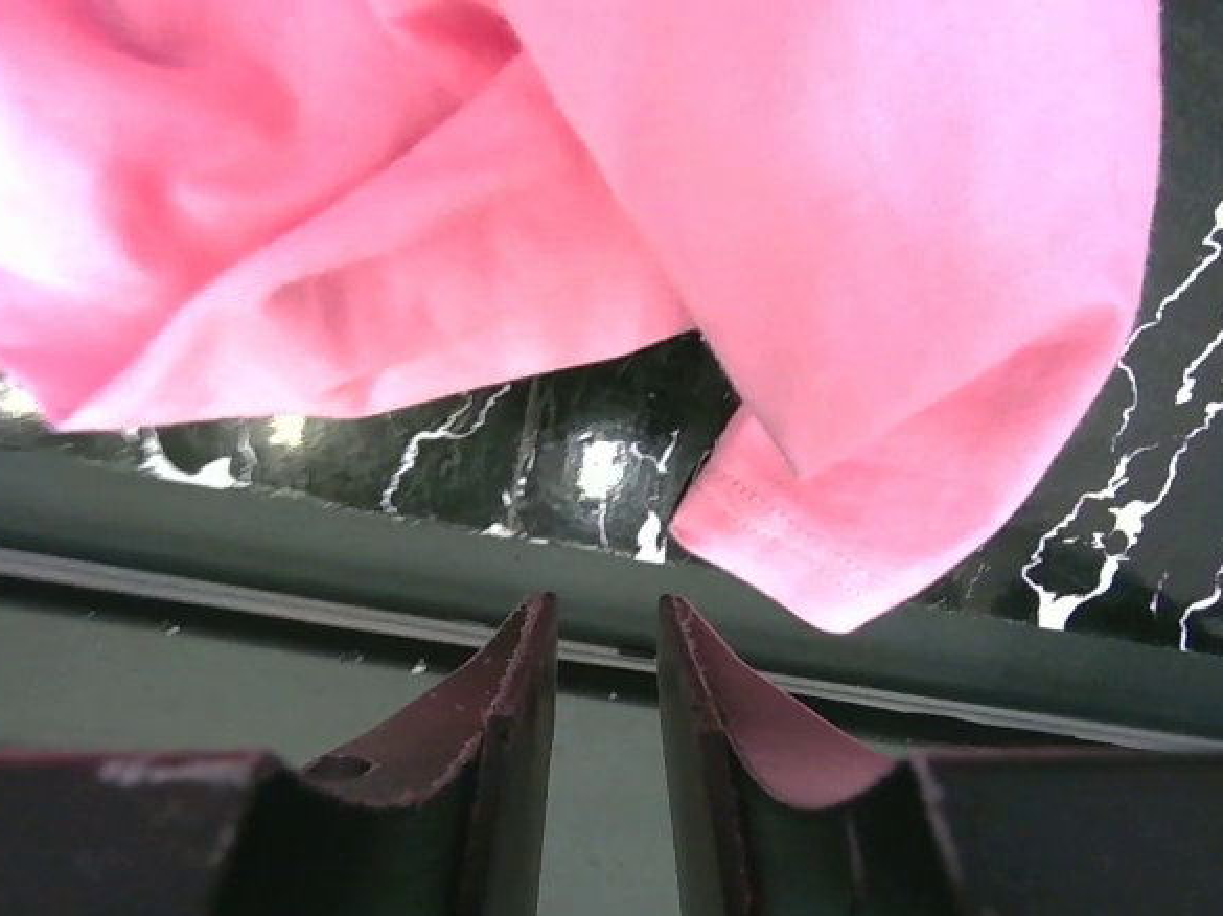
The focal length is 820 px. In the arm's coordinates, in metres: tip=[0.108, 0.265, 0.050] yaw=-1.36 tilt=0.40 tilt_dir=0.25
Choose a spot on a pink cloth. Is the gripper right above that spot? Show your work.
Pink cloth: pixel (139, 281)
Where the gripper would land: (610, 506)
Error right in the image ≈ -0.082 m
Error up in the image ≈ 0.057 m
Image right, in the arm's axes = (cos(yaw), sin(yaw)) = (cos(-1.36), sin(-1.36)) = (0.209, -0.978)
Image up, in the arm's axes = (-sin(yaw), cos(yaw)) = (0.978, 0.209)
Move = error right × image right + error up × image up = -0.082 × (0.209, -0.978) + 0.057 × (0.978, 0.209) = (0.039, 0.092) m
Goal = tip + move = (0.108, 0.265) + (0.039, 0.092) = (0.147, 0.357) m
Length of the move = √(0.039² + 0.092²) = 0.100 m
Lined up (within 0.02 m)? 0.100 ≥ 0.02, so no
